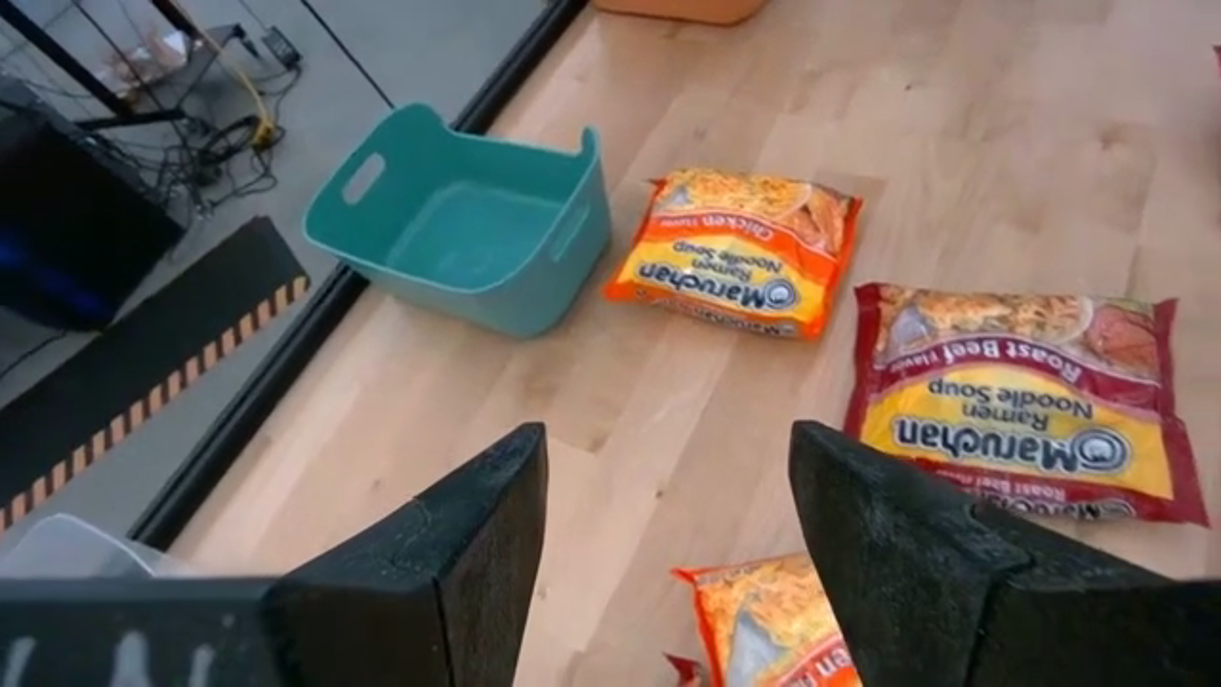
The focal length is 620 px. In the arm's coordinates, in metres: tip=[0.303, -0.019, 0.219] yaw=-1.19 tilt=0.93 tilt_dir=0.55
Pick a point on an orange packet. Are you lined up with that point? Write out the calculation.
Orange packet: pixel (764, 621)
Going straight down, the gripper lands at: (740, 626)
Offset right in the picture ≈ 0.011 m
Offset up in the picture ≈ 0.002 m
Picture right, in the arm's axes = (cos(yaw), sin(yaw)) = (cos(-1.19), sin(-1.19)) = (0.372, -0.928)
Picture up, in the arm's axes = (-sin(yaw), cos(yaw)) = (0.928, 0.372)
Move = offset right × picture right + offset up × picture up = 0.011 × (0.372, -0.928) + 0.002 × (0.928, 0.372) = (0.006, -0.009) m
Goal = tip + move = (0.303, -0.019) + (0.006, -0.009) = (0.309, -0.028) m
Distance to move = √(0.006² + (-0.009)²) = 0.011 m
Lined up (within 0.02 m)? 0.011 < 0.02, so yes
